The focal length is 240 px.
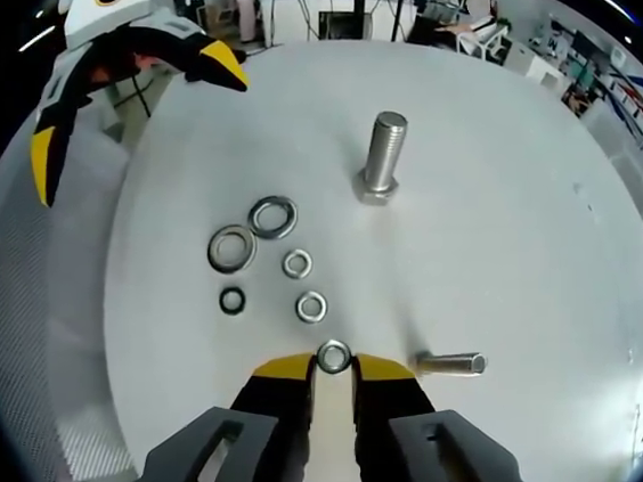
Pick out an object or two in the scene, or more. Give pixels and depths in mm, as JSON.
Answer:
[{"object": "large bolt", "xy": [383, 154], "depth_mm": 135}, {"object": "small bolt", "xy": [450, 365], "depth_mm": 81}, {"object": "white table", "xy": [520, 199], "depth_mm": 178}]

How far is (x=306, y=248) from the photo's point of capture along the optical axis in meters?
0.155

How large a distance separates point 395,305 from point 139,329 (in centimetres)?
17.7

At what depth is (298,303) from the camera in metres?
0.139

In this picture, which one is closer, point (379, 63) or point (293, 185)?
point (293, 185)

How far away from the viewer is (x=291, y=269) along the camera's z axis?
0.148 m

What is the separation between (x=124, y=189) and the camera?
189mm

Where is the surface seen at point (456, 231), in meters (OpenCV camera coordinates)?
(0.101, -0.008, 0.161)

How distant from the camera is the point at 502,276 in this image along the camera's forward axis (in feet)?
0.471

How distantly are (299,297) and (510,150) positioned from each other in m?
0.293

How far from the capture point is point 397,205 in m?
0.170

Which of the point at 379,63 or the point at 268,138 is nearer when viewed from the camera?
the point at 268,138

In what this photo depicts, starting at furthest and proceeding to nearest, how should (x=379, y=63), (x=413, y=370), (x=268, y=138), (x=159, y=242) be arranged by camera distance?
(x=379, y=63), (x=268, y=138), (x=159, y=242), (x=413, y=370)

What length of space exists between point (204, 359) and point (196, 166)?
6.45 inches

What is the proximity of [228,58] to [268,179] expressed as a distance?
101 millimetres

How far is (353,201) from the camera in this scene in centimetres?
17.2

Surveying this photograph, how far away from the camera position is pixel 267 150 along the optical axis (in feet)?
0.652

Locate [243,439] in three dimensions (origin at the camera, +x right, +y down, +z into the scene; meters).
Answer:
(-0.022, 0.054, 0.047)
